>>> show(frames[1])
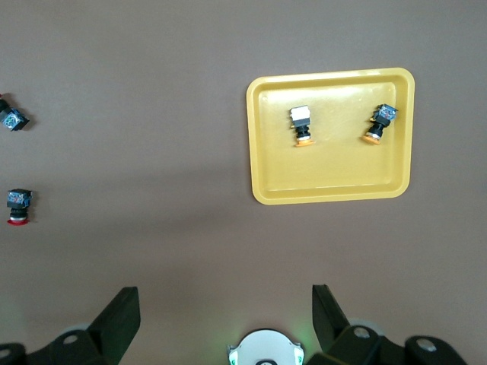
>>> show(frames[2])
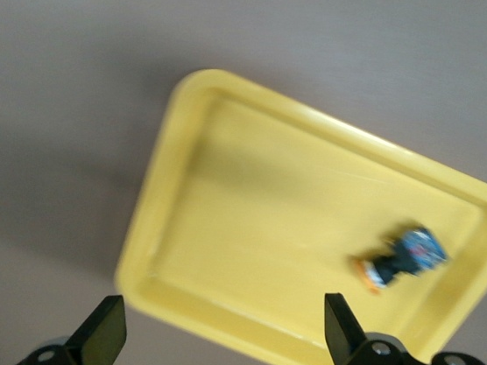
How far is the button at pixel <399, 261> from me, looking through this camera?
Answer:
32.5 cm.
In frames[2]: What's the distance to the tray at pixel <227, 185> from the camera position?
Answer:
33.7 cm.
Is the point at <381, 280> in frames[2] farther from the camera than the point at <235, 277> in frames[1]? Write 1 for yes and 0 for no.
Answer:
0
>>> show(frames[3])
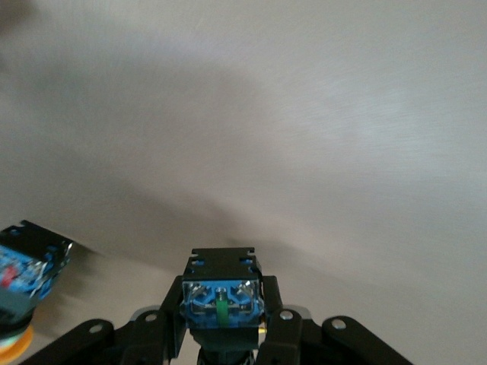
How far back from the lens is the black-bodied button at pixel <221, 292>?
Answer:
12.2 cm.
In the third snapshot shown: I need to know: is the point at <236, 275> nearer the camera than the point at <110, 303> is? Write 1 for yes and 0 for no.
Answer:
1
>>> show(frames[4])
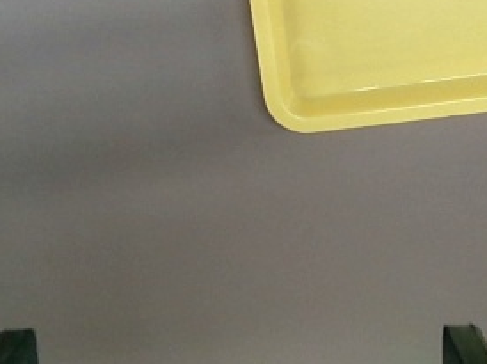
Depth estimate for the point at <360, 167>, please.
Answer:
63.2 cm.
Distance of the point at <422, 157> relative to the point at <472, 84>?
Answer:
8.1 cm.
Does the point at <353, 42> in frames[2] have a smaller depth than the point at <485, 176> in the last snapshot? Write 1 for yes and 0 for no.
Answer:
1
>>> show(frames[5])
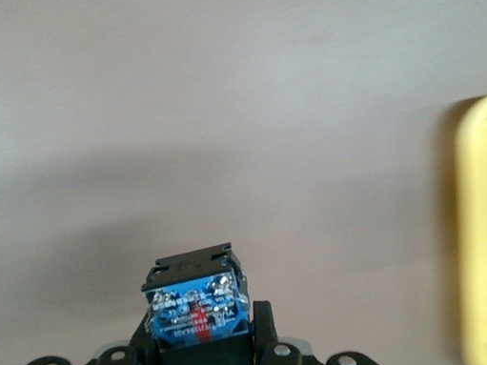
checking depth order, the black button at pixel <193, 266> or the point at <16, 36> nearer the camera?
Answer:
The black button at pixel <193, 266>.
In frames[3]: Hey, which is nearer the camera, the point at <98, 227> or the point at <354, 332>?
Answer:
The point at <354, 332>.
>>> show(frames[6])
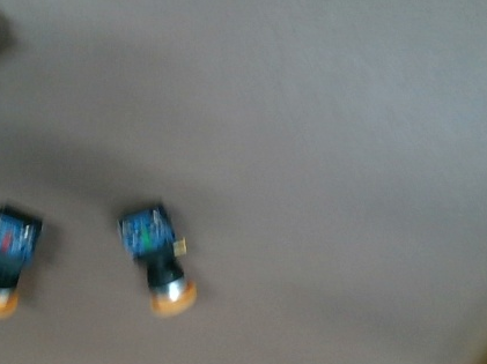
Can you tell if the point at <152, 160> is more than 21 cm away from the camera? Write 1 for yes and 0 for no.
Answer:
1
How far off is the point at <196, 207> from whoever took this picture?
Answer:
34.3 cm.
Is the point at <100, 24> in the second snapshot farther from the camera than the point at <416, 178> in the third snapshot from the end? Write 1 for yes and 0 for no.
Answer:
0
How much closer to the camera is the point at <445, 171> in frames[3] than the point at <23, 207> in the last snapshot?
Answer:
15.9 cm.
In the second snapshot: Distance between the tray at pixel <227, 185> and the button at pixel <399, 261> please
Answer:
18.2 cm.
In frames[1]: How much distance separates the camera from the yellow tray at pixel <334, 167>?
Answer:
64.1 cm.
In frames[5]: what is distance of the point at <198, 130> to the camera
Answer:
30.8 cm.
